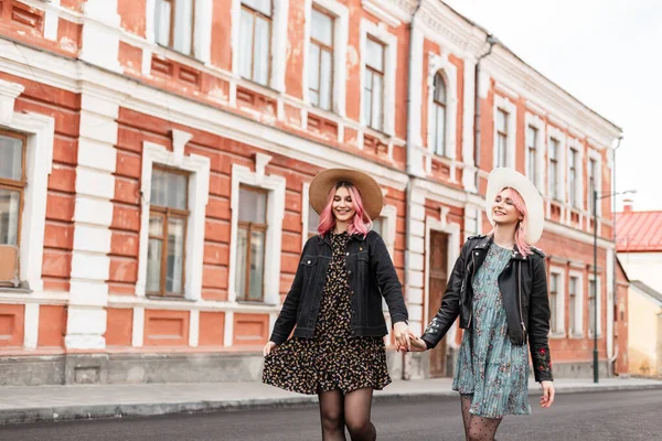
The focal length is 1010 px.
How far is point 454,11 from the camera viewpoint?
24.4 meters

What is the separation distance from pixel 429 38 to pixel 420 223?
14.5ft

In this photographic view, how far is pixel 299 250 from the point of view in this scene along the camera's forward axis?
18891 mm

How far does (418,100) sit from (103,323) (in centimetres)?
1128

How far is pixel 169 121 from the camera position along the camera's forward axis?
1562cm

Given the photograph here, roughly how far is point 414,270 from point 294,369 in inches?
685

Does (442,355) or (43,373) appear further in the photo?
(442,355)

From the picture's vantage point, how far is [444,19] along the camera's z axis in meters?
24.2

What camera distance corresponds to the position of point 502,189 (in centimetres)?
559

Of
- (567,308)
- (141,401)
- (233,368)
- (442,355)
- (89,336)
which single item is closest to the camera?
(141,401)

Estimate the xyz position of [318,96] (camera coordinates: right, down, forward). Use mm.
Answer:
(-249, -2441, 19938)

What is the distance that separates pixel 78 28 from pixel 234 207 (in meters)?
4.30

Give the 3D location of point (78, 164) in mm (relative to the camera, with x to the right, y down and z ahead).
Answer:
(-3444, -761, 13852)

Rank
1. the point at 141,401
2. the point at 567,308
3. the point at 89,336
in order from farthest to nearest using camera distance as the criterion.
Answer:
the point at 567,308 → the point at 89,336 → the point at 141,401

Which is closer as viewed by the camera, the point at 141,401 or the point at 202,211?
the point at 141,401

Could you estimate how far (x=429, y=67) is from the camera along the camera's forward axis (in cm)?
2381

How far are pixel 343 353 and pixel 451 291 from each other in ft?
2.22

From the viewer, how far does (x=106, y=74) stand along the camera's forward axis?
46.7 ft

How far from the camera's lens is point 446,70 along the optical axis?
2464cm

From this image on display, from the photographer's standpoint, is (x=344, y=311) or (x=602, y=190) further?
(x=602, y=190)

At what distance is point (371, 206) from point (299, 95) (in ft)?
43.9

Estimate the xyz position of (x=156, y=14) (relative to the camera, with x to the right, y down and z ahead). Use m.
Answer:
(-2.71, -3.19, 15.70)

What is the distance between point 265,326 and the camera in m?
17.8
